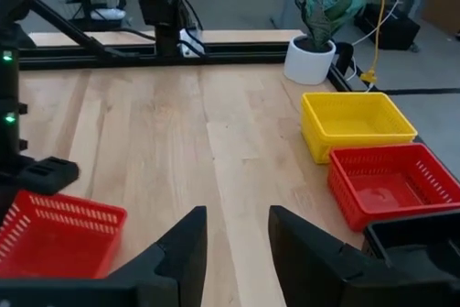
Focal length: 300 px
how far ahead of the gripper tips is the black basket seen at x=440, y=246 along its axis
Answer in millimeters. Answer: 230 millimeters
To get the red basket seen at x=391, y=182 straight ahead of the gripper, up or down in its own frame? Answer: down
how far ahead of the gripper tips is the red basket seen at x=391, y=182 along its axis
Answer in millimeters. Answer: 328 millimeters
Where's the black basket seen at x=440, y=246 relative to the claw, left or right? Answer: right
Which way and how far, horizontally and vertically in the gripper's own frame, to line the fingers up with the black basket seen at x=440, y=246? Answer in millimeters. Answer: 293 millimeters right / 176 millimeters down
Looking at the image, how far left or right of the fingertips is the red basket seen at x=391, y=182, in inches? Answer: 10.8 inches right
